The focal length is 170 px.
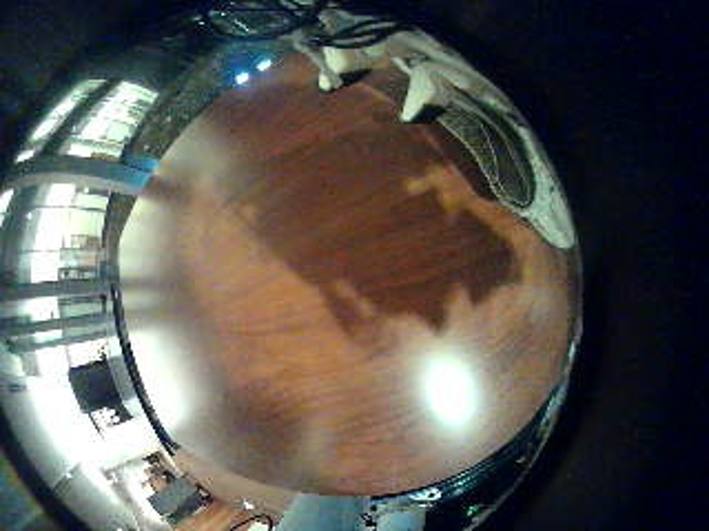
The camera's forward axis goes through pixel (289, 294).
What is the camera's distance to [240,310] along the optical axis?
0.137 metres

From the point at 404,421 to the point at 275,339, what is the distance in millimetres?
115

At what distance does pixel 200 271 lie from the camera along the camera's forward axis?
15.9 cm

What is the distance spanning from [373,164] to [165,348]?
0.326 meters

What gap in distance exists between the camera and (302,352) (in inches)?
4.51

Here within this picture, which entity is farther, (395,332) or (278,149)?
(278,149)

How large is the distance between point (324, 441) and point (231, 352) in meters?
0.115

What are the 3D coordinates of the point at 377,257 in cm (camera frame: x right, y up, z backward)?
(5.3, 2.2, -9.1)

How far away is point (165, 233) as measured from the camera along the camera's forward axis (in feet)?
0.645

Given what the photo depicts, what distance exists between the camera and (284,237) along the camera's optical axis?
116 millimetres

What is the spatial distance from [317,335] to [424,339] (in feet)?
0.223

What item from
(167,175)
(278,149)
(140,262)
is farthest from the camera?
(140,262)

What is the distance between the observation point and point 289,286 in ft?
0.382

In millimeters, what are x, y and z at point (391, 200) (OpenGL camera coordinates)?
(63, 59, -84)

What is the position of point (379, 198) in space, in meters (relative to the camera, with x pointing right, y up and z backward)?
(0.057, 0.061, -0.086)

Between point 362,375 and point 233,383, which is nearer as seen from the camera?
point 362,375

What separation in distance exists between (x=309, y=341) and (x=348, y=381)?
39 mm

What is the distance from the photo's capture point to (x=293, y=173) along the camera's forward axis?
110 millimetres

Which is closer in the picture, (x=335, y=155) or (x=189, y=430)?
(x=335, y=155)

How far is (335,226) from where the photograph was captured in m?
0.100

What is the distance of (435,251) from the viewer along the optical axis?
0.246ft

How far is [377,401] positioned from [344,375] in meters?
0.031

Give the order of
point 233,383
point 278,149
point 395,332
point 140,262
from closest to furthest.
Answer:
point 395,332 → point 278,149 → point 233,383 → point 140,262
